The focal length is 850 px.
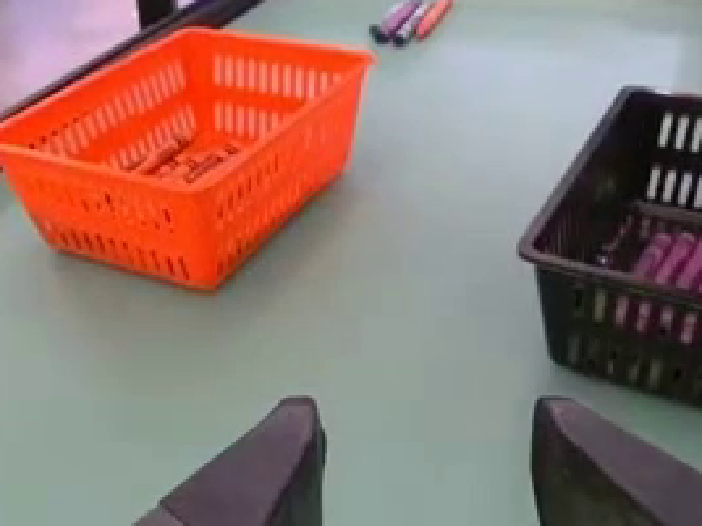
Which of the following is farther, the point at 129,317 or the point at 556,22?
the point at 556,22

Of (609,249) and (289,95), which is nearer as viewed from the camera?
(609,249)

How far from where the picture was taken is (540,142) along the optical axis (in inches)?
19.05

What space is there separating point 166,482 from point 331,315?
0.105 metres

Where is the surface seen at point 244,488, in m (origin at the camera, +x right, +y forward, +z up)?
(-0.010, 0.078, -0.021)

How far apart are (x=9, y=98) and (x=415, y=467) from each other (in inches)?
93.97

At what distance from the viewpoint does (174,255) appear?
1.172 ft

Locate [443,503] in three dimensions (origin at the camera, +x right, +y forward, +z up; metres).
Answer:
(0.030, 0.268, -0.077)

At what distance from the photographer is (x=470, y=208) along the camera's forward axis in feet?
1.398

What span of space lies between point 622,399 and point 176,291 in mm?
189

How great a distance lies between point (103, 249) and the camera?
374mm

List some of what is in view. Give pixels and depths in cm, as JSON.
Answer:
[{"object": "orange bin", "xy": [179, 158], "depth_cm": 45.9}]

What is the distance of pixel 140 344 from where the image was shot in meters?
0.340

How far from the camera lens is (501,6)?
0.691m

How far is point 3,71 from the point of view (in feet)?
8.413

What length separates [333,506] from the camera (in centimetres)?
26.9

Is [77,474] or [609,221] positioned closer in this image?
[77,474]

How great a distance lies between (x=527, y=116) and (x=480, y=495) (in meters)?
0.300
